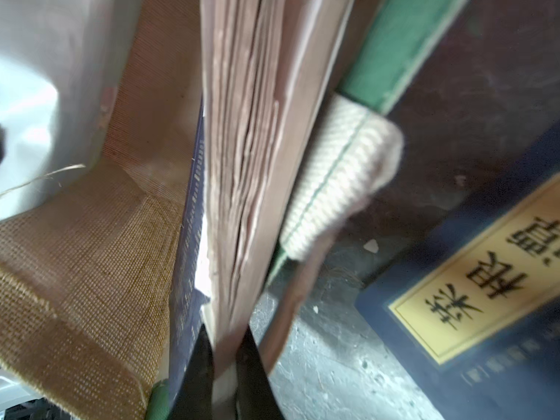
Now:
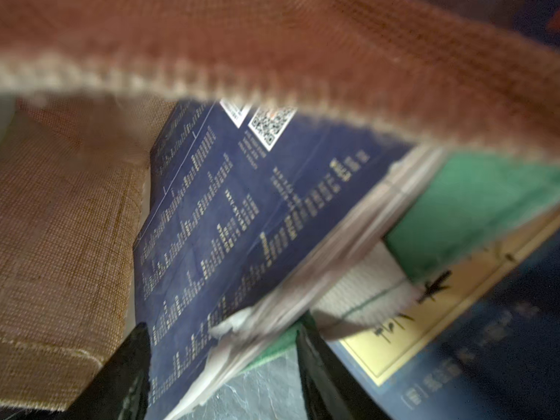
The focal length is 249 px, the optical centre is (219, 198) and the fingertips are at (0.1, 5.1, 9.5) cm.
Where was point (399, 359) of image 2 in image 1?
[464, 343]
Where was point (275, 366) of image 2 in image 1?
[327, 347]
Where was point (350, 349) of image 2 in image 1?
[411, 328]
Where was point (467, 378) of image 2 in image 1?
[534, 365]
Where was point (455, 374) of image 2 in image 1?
[519, 360]
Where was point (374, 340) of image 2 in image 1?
[439, 325]
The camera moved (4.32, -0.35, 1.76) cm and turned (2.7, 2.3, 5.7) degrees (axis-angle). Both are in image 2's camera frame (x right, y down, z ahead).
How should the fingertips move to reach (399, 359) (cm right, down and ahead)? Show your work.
Same point in image 1: (464, 343)
Lens distortion: small
Without the rotation = (464, 343) rotated by (-2.7, -2.3, -5.7) degrees = (464, 328)
Disparity in x = 464 - 399 = 65 px
Pixels from centre = 464 - 219 = 245 px
Depth = (focal length · move right - pixels from centre · move ahead) / disparity = (249 · 4.32 - 245 · 1.76) / 65 = (1075.68 - 431.2) / 65 = 644.48 / 65 = 9.9 cm
Right of the camera ≈ 7.1 cm
Down from the camera ≈ 6.0 cm
Offset = (right, down, depth) - fingertips = (7.1, 6.0, 9.9) - (0.1, 5.1, 9.5) = (7.0, 0.9, 0.4) cm
Would the fingertips close on that exact spot? no
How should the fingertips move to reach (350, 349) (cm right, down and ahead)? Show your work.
Same point in image 1: (411, 328)
Lens distortion: small
Without the rotation = (411, 328) rotated by (-2.7, -2.3, -5.7) degrees = (412, 320)
Disparity in x = 412 - 350 = 62 px
Pixels from centre = 412 - 219 = 193 px
Depth = (focal length · move right - pixels from centre · move ahead) / disparity = (249 · 4.32 - 193 · 1.76) / 62 = (1075.68 - 339.68) / 62 = 736 / 62 = 11.9 cm
Right of the camera ≈ 6.3 cm
Down from the camera ≈ 6.7 cm
Offset = (right, down, depth) - fingertips = (6.3, 6.7, 11.9) - (0.1, 5.1, 9.5) = (6.2, 1.6, 2.4) cm
Would the fingertips close on that exact spot? no
